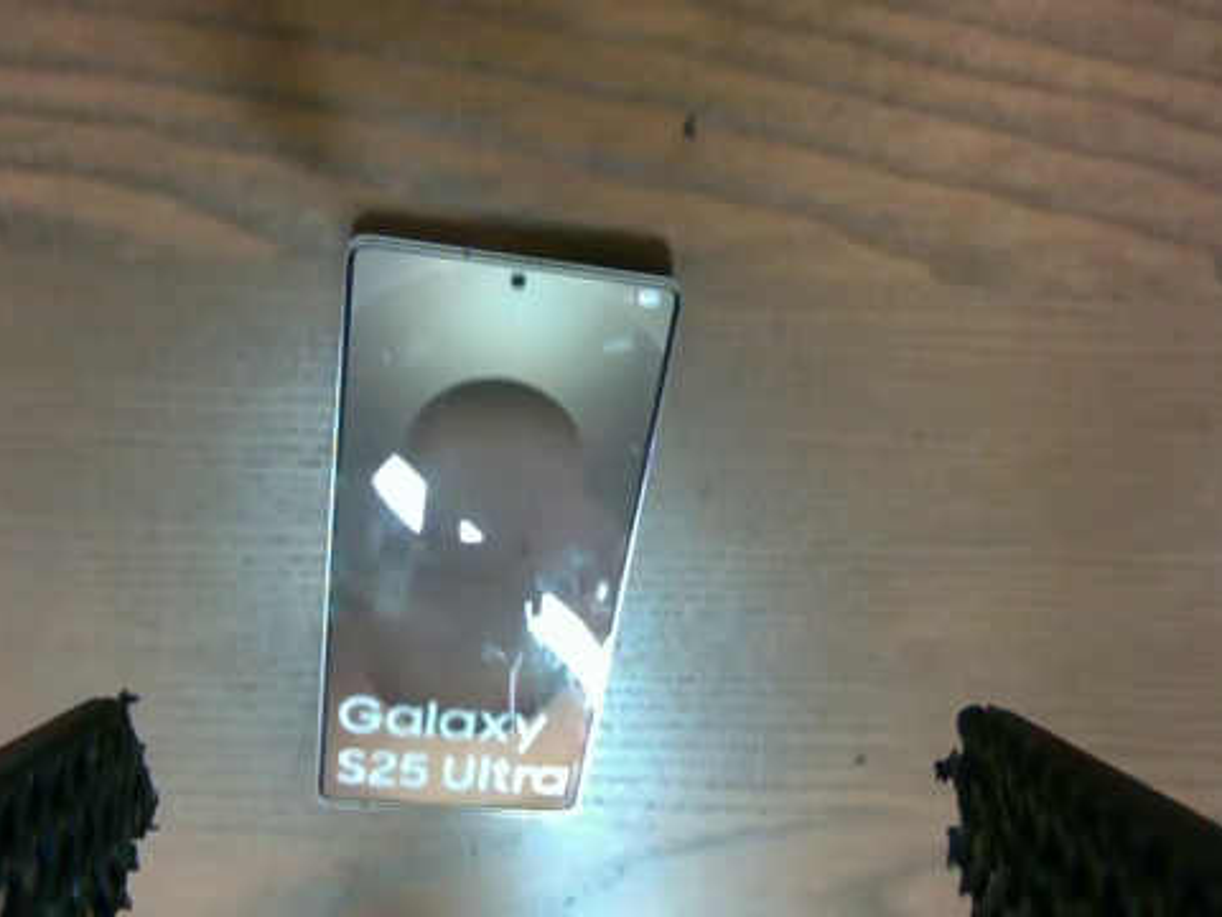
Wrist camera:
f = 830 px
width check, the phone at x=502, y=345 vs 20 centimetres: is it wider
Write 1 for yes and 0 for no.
0

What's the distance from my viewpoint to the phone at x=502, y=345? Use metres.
about 0.197 metres

